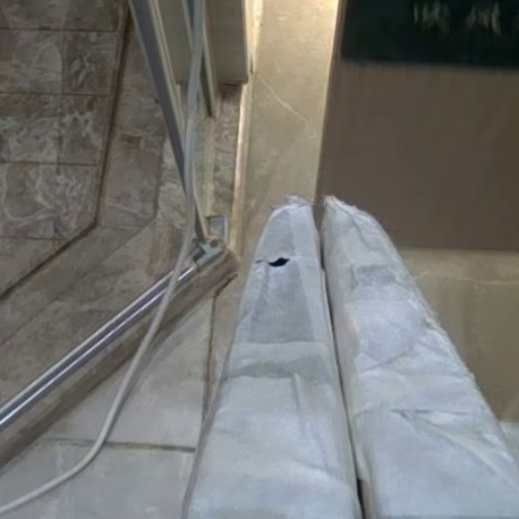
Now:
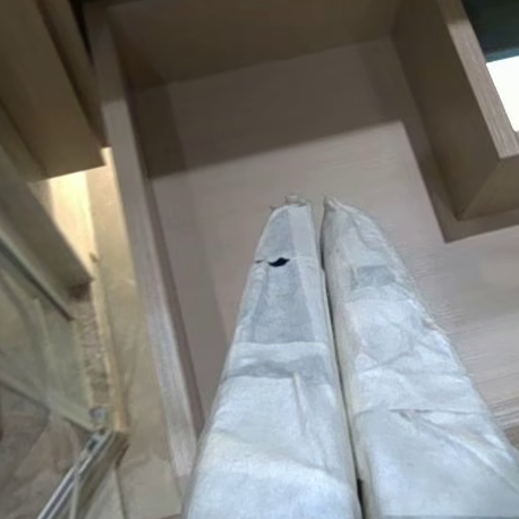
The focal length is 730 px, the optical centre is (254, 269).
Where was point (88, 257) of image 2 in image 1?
[248, 56]
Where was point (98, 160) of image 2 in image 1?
out of view
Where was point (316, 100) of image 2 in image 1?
out of view
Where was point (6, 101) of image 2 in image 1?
out of view
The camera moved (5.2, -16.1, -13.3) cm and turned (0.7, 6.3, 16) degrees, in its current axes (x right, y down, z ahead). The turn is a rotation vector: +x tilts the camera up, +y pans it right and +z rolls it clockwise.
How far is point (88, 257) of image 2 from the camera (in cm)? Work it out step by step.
In image 1: (248, 56)
Lens distortion: small
With the camera's turn undone = (248, 56) rotated by (-0.7, -6.3, -16) degrees = (111, 84)
Disparity in y = 84 - 257 = -173 px
Pixels from centre = 84 - 269 = -185 px
Depth = (focal length · move down - pixels from centre · move ahead) / disparity = (730 · (-16.1) - (-185) · (-13.3)) / (-173) = (-11753 - 2460.5) / (-173) = -14213.5 / (-173) = 82.2 cm
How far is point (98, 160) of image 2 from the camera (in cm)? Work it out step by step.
In image 1: out of view, so can't triangulate
Estimated depth ≈ 68.1 cm
